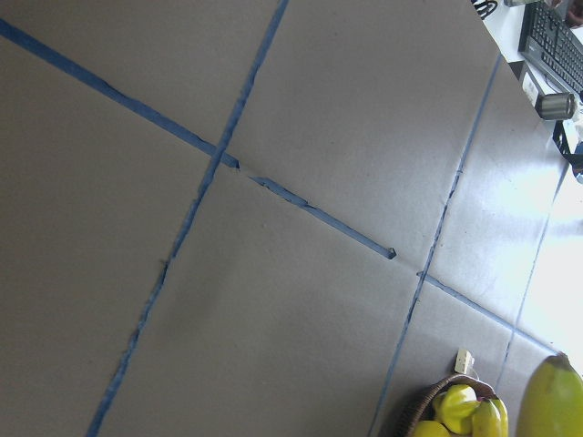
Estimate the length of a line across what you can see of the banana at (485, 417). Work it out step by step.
True size ≈ 4.2 cm
Endpoints: (472, 417), (500, 417)
Size in the image = 500 - 472 = 28 px
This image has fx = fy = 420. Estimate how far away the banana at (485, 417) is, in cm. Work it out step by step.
Depth = focal length * true size / size in the image = 420 * 4.2 / 28 = 63.0 cm
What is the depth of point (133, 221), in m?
0.35
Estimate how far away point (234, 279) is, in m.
0.42
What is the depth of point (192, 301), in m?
0.39
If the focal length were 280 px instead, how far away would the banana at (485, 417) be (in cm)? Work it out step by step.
Depth = focal length * true size / size in the image = 280 * 4.2 / 28 = 42.0 cm
